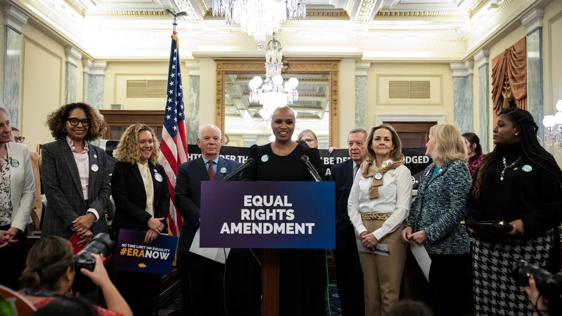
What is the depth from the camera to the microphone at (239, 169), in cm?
224.0
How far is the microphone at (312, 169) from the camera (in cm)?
226.6
